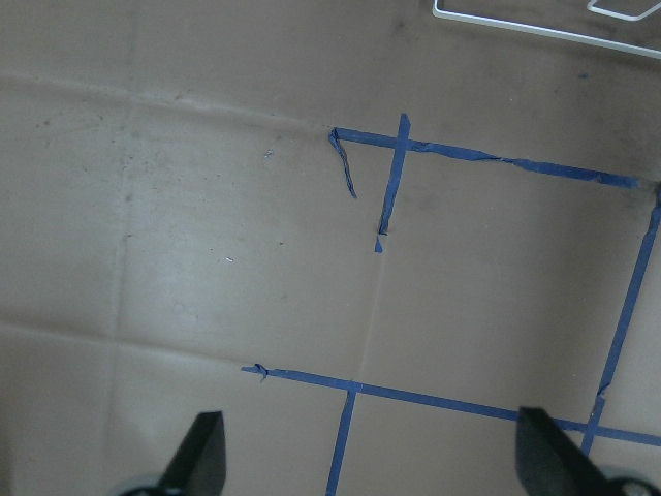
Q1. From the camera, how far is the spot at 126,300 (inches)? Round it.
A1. approximately 19 inches

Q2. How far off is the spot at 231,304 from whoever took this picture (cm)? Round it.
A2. approximately 47 centimeters

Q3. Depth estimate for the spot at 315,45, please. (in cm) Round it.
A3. approximately 42 centimeters

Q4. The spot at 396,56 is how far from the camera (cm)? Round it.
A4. approximately 42 centimeters

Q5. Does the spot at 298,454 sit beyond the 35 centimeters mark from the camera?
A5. yes

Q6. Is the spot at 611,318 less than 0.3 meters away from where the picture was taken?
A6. no

